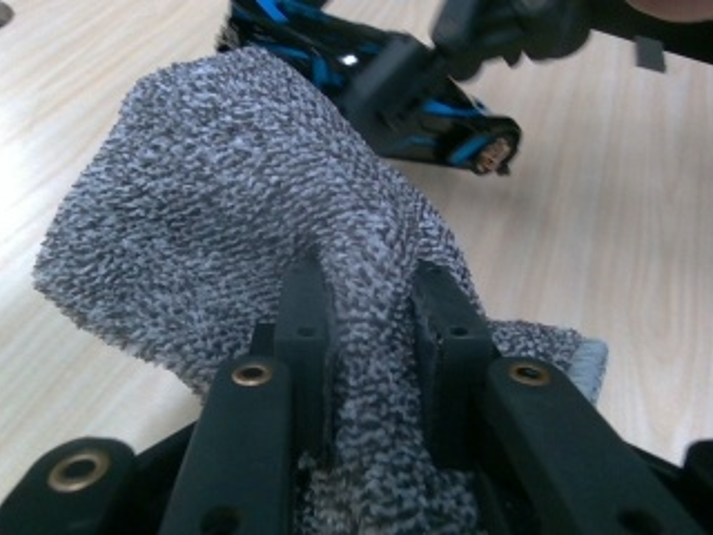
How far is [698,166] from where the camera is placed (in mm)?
318

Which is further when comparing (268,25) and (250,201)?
(268,25)

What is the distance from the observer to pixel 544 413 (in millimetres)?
61

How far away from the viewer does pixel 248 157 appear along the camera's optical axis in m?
0.091

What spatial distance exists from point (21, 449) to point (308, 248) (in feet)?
0.470

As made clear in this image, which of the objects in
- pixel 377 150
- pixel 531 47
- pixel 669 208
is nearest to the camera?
pixel 531 47

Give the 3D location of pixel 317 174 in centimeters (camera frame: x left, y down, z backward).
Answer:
(0.7, -1.7, -9.0)

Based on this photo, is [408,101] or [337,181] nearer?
[337,181]

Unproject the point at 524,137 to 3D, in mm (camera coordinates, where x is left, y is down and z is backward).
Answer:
(-103, -81, -309)

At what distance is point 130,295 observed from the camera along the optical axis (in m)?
0.094

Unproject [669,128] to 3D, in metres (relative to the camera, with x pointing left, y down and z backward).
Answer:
(-0.208, -0.093, -0.340)

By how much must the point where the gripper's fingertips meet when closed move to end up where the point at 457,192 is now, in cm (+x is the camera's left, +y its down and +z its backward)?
(-5.5, -4.8, -15.6)

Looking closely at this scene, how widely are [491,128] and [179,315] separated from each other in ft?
0.520

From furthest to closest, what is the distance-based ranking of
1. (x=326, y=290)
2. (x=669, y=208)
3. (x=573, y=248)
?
(x=669, y=208)
(x=573, y=248)
(x=326, y=290)

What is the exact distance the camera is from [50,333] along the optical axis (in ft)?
0.601

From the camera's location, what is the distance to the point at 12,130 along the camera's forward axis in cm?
24.3

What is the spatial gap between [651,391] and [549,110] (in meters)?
0.194

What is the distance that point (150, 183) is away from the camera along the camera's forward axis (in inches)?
3.64

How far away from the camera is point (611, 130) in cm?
32.7

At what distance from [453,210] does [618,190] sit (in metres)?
0.106

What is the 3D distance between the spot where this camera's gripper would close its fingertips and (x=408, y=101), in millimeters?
69

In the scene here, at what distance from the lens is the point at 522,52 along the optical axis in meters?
0.140

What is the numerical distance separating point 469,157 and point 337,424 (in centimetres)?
16.1

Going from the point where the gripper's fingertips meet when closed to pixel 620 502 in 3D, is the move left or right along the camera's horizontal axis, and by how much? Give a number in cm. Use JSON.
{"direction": "right", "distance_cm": 2.5}

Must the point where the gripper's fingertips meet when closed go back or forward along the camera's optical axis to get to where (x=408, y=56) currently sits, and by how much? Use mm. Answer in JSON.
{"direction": "forward", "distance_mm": 27}

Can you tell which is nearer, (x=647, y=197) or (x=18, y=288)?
(x=18, y=288)
